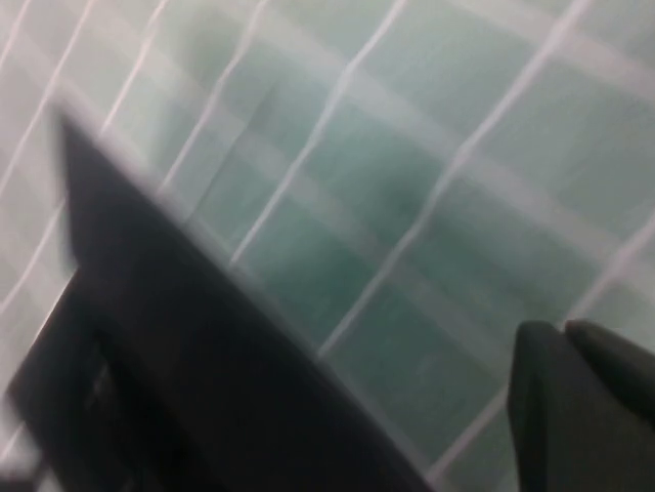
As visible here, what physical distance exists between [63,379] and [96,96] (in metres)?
0.132

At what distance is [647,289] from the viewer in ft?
0.486

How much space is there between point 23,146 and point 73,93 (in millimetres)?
44

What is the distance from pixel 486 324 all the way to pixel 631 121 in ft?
0.206

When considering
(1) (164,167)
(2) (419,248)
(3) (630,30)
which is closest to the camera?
(3) (630,30)

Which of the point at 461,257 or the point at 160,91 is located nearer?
the point at 461,257

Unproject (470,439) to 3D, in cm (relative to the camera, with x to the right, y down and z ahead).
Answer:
(4.1, 5.1, 16.8)

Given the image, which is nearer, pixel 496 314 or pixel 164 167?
pixel 496 314

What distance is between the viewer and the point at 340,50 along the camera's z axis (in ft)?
0.677

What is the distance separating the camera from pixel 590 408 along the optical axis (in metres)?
0.084

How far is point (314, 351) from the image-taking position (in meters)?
0.200

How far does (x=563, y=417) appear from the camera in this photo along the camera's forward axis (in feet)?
0.269

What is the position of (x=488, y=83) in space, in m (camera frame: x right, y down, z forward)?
(0.048, -0.048, 0.176)

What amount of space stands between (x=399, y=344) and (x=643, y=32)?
10.4cm

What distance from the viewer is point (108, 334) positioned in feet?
0.691

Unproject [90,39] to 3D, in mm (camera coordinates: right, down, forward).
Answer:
(-106, -99, 288)

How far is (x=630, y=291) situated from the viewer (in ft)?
0.493

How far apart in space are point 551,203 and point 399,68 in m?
0.065

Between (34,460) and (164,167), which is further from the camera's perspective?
(164,167)

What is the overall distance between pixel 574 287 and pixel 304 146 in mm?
99

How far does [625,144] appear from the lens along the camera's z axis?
0.154 meters

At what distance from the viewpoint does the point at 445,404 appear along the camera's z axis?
0.173 meters

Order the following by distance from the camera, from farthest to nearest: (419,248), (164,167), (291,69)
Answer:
(164,167) > (291,69) > (419,248)
